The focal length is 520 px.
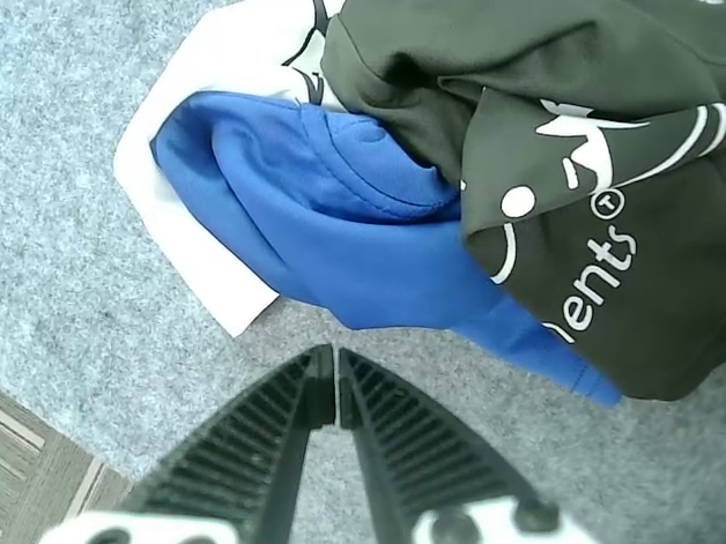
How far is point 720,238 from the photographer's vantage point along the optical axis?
196 mm

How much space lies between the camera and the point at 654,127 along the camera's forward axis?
16.6 cm

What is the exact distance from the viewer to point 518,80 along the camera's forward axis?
6.73 inches

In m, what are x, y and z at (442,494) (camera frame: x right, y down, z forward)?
(0.012, 0.034, 0.080)

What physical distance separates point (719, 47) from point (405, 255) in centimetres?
14.3

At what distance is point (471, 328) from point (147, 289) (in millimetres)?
179

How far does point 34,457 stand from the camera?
1.165 metres

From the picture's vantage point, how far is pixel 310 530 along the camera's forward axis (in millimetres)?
278

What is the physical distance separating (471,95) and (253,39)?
0.085 meters

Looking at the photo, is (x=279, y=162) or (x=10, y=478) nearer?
(x=279, y=162)

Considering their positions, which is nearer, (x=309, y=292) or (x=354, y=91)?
(x=354, y=91)

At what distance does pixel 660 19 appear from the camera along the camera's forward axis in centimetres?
17.1

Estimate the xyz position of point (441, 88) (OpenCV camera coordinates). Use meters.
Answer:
(0.028, -0.065, 0.185)

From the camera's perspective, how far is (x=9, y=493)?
1.183 m

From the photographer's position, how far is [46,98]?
0.304 m

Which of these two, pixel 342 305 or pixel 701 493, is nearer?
pixel 342 305

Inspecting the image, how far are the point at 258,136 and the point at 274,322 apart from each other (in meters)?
0.123
